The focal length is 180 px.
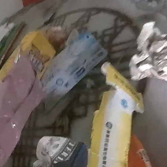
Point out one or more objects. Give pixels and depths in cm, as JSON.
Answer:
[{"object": "crumpled foil wrapper", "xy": [164, 57], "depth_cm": 18.5}]

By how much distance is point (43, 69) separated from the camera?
0.301 metres

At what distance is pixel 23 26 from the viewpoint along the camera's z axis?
23.16 inches

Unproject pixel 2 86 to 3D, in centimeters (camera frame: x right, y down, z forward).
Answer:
(-7.0, 0.1, 14.5)

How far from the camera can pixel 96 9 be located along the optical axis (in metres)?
0.411

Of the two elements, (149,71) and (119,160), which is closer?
(119,160)

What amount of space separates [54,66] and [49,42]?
5.6 centimetres

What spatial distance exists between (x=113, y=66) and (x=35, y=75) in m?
0.156

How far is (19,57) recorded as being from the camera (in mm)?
146

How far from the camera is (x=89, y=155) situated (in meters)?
0.142

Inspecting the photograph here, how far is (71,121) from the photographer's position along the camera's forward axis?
269 mm

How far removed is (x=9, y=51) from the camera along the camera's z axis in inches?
20.98

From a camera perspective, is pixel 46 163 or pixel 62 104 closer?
pixel 46 163

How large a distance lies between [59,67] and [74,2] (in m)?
0.291

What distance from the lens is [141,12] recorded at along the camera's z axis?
0.328 meters

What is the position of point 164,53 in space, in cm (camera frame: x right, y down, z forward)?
(8.7, -3.4, 18.2)

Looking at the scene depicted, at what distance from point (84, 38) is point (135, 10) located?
0.432 ft

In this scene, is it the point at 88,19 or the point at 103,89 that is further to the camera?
the point at 88,19
